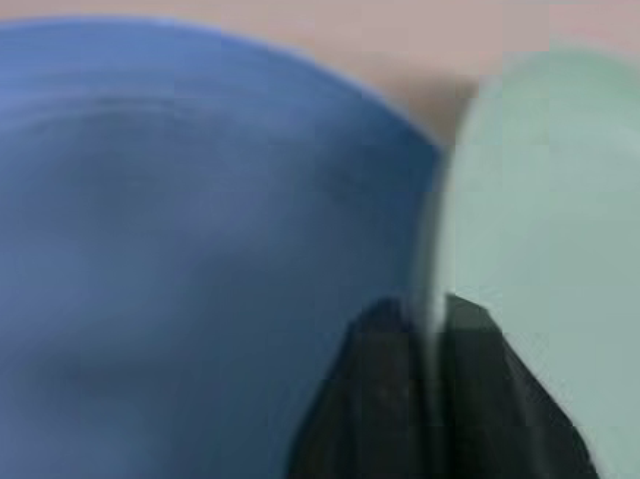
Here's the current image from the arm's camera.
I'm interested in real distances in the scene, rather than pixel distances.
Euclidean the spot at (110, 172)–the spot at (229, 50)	4.9 centimetres.
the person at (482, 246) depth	Can't see any person.
